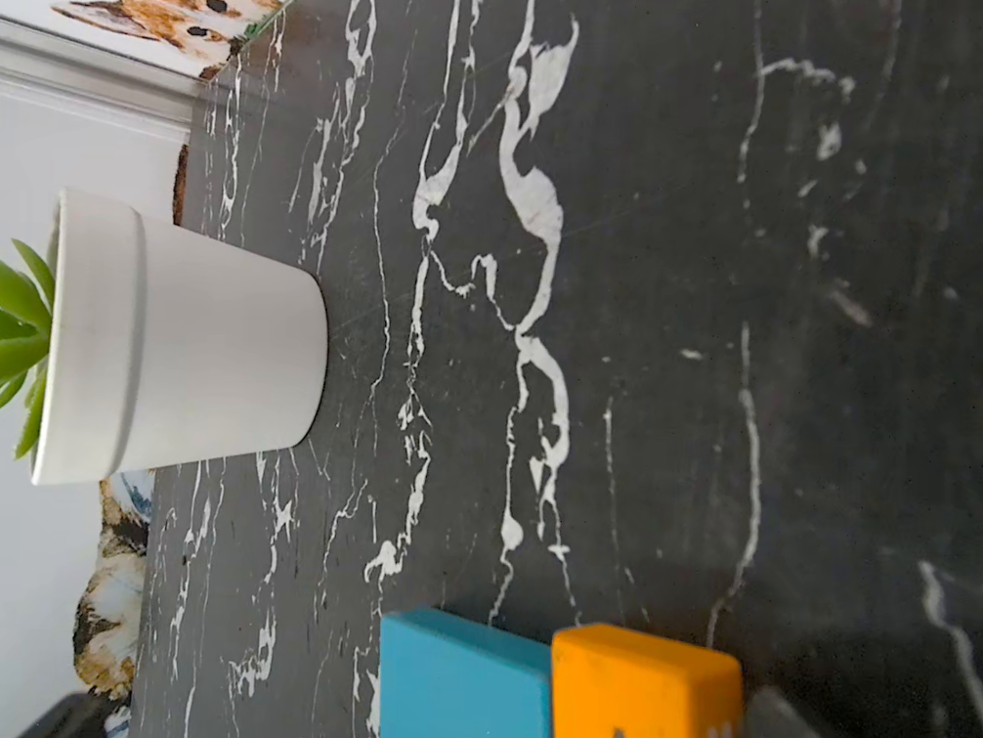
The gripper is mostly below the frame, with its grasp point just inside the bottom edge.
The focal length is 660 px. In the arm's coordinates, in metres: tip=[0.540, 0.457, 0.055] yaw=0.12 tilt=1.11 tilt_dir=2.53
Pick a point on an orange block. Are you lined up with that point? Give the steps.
Orange block: at (650, 699)
Where the gripper would land if lowered straight down: (544, 695)
Error right in the image ≈ 0.022 m
Error up in the image ≈ 0.005 m
Image right, in the arm's axes = (cos(yaw), sin(yaw)) = (cos(0.12), sin(0.12)) = (0.993, 0.120)
Image up, in the arm's axes = (-sin(yaw), cos(yaw)) = (-0.120, 0.993)
Move = error right × image right + error up × image up = 0.022 × (0.993, 0.120) + 0.005 × (-0.120, 0.993) = (0.021, 0.008) m
New position = tip + move = (0.540, 0.457) + (0.021, 0.008) = (0.561, 0.465) m
Length of the move = √(0.021² + 0.008²) = 0.022 m
Lined up (within 0.02 m)? 0.022 ≥ 0.02, so no
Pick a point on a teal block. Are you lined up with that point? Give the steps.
Teal block: at (461, 674)
Where the gripper would land if lowered straight down: (544, 695)
Error right in the image ≈ -0.022 m
Error up in the image ≈ -0.001 m
Image right, in the arm's axes = (cos(yaw), sin(yaw)) = (cos(0.12), sin(0.12)) = (0.993, 0.120)
Image up, in the arm's axes = (-sin(yaw), cos(yaw)) = (-0.120, 0.993)
Move = error right × image right + error up × image up = -0.022 × (0.993, 0.120) + (-0.001) × (-0.120, 0.993) = (-0.022, -0.004) m
New position = tip + move = (0.540, 0.457) + (-0.022, -0.004) = (0.518, 0.453) m
Length of the move = √((-0.022)² + (-0.004)²) = 0.022 m
Lined up (within 0.02 m)? 0.022 ≥ 0.02, so no
